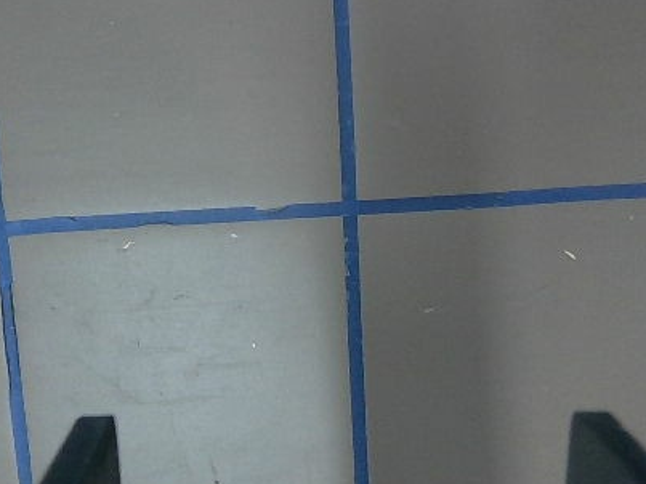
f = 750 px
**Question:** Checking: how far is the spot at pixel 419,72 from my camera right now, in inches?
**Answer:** 19.6 inches

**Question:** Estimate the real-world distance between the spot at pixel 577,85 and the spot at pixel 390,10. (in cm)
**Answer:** 13.3 centimeters

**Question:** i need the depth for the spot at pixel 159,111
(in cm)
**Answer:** 49.6 centimeters

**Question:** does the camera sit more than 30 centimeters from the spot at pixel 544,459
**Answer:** yes

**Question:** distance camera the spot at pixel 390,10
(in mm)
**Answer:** 493 millimeters

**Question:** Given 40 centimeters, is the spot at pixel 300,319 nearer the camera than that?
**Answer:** no

